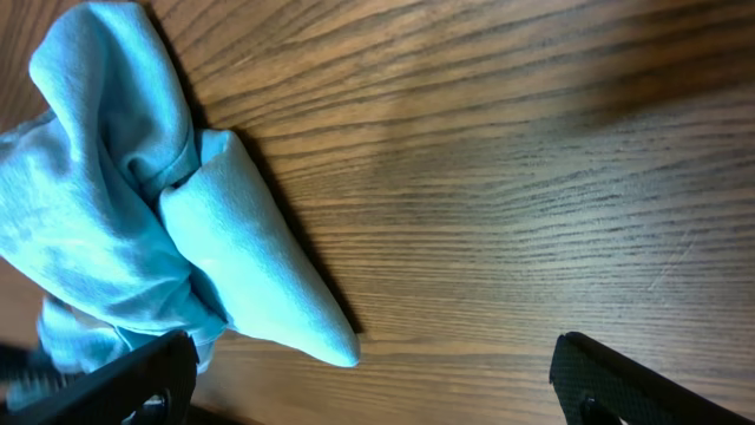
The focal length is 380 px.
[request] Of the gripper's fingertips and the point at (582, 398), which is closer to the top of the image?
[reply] the gripper's fingertips
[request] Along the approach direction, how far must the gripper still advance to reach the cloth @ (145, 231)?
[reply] about 3.5 in
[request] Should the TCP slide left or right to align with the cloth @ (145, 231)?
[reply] left
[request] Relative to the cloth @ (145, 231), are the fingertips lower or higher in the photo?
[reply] lower
